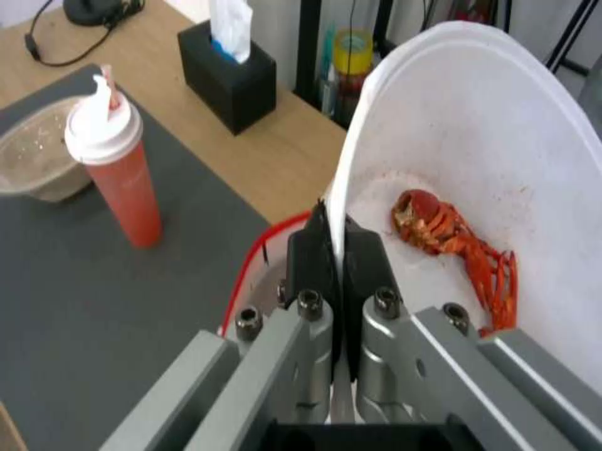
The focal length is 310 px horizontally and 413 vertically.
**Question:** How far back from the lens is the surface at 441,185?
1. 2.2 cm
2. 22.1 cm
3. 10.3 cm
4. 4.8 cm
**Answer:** 2

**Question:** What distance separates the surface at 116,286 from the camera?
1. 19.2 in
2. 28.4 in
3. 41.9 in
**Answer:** 1

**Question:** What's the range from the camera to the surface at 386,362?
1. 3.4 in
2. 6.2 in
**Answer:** 1

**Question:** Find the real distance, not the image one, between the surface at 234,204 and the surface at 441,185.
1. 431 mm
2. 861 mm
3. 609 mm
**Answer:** 1

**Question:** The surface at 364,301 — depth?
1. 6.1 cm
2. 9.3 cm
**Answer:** 2

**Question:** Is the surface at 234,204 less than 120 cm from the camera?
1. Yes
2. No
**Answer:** 1

